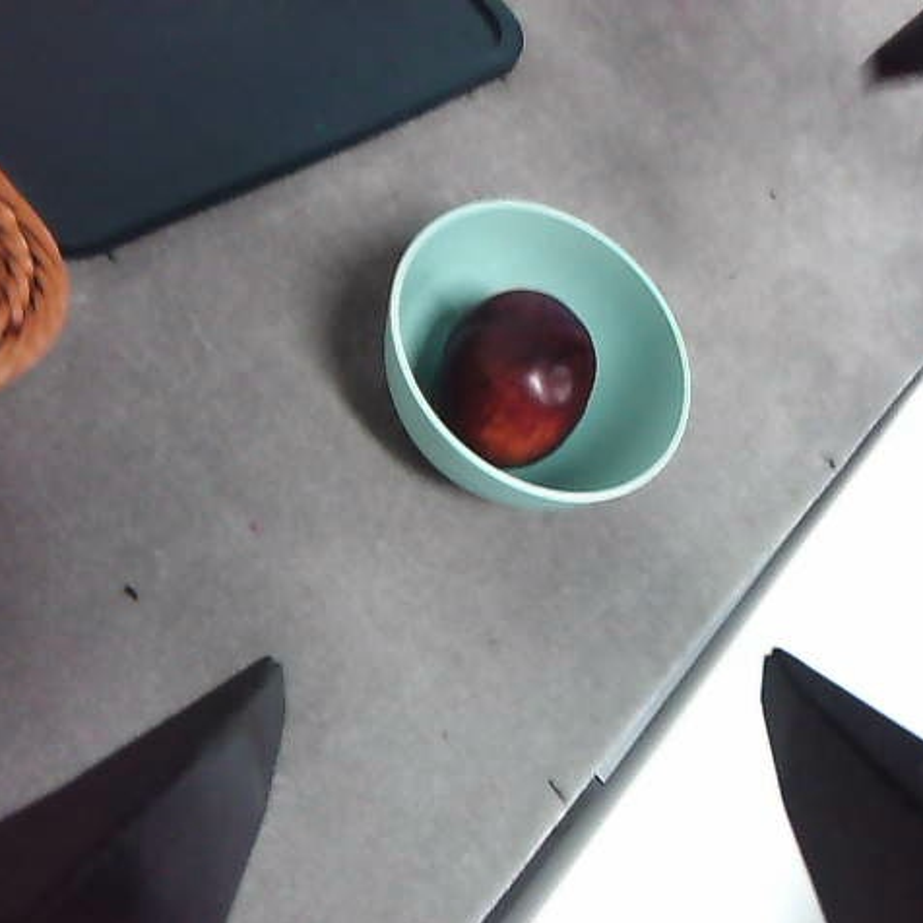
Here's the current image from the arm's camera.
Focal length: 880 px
Operator: Tapping the bowl located at (640, 417) on its left edge sends it which way, away from the centre or toward the centre of the image?
Robot: Away from the centre.
Operator: Suppose I mirror this picture across its horizontal axis. Would the tray located at (185, 99) then appear on the left or right?
Robot: Left.
Operator: Pulling the bowl located at (640, 417) toward the side edge of the photo it's farthest from: left or right?
Robot: Left.
